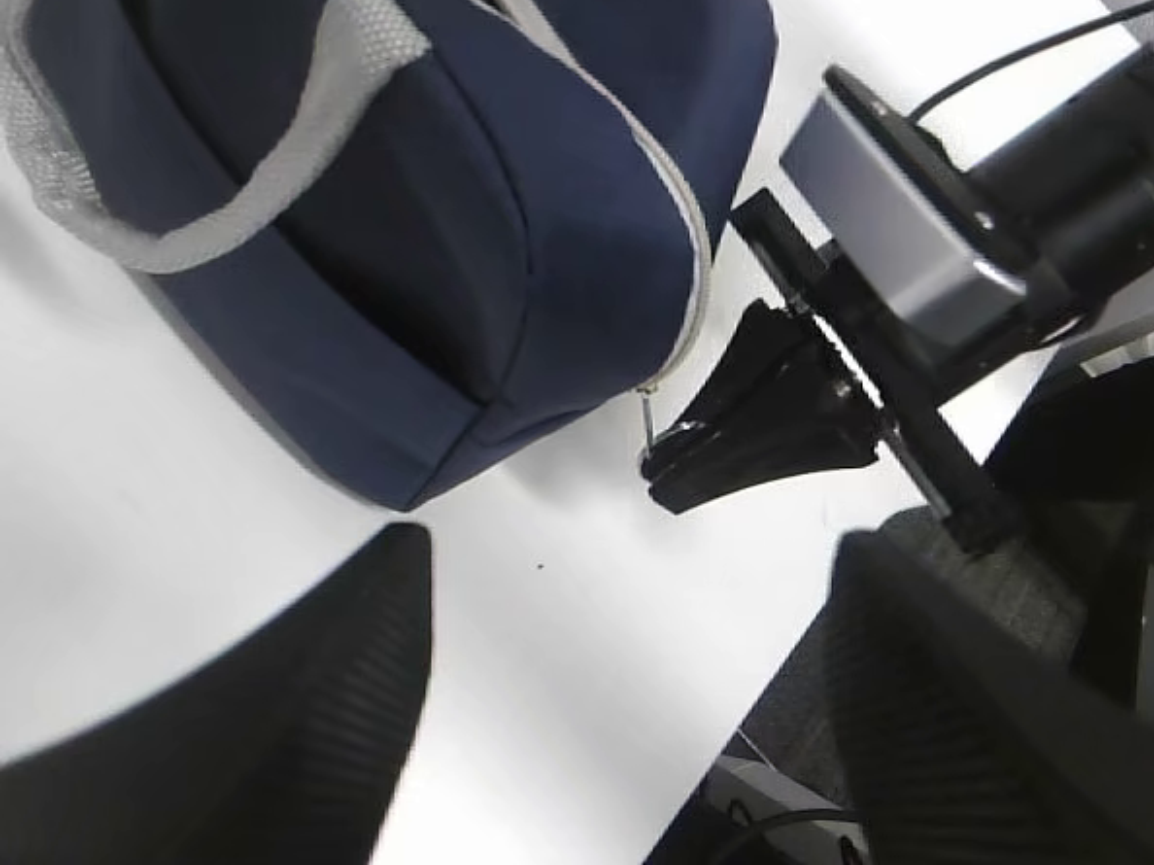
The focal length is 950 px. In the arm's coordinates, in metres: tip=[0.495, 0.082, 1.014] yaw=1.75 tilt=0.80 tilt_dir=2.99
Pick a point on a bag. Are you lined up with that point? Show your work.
Bag: at (447, 224)
Where the gripper would land if it went straight down: (411, 695)
Offset right in the image ≈ -0.022 m, ignoring height (the point only appears right of the landing spot because of the viewpoint)
Offset up in the image ≈ 0.087 m
Image right, in the arm's axes = (cos(yaw), sin(yaw)) = (cos(1.75), sin(1.75)) = (-0.178, 0.984)
Image up, in the arm's axes = (-sin(yaw), cos(yaw)) = (-0.984, -0.178)
Move = offset right × image right + offset up × image up = -0.022 × (-0.178, 0.984) + 0.087 × (-0.984, -0.178) = (-0.082, -0.037) m
New position = tip + move = (0.495, 0.082) + (-0.082, -0.037) = (0.413, 0.045) m
Length of the move = √((-0.082)² + (-0.037)²) = 0.090 m
Lined up (within 0.02 m)? 0.090 ≥ 0.02, so no
